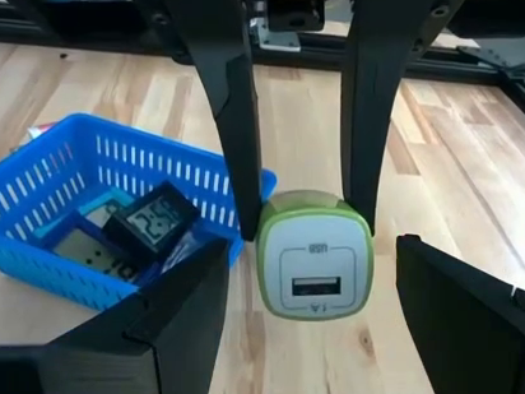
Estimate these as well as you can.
Along the gripper's own axes, the green-and-white USB charger block is offset from the fingertips by 0.1 inches to the left, 0.3 inches up and 0.2 inches back.
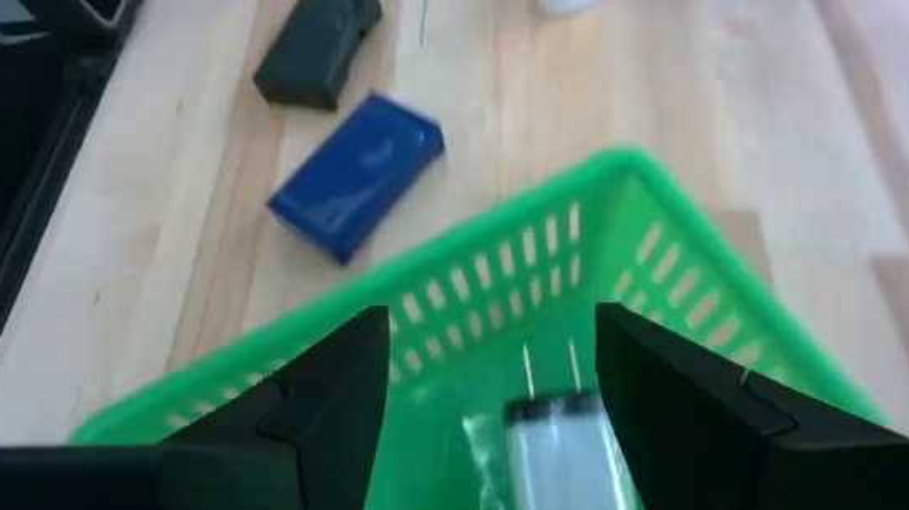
Along the gripper's own axes, the green basket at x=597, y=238 is offset from the fingertips by 1.2 inches to the right, 0.0 inches up and 2.1 inches forward.
